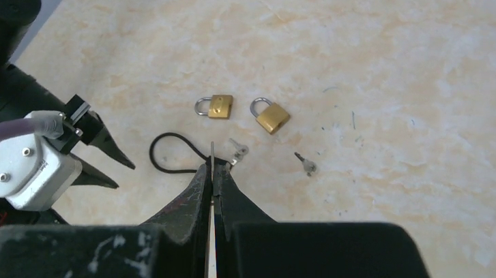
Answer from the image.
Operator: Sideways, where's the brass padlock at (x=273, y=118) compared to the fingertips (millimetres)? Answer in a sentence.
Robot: Relative to the jaws, the side-to-side position of the brass padlock at (x=273, y=118) is 74 mm to the right.
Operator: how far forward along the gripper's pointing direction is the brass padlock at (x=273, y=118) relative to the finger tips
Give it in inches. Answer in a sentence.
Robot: Moving straight along its axis, the tool tip reaches the level of the brass padlock at (x=273, y=118) after 7.5 in.
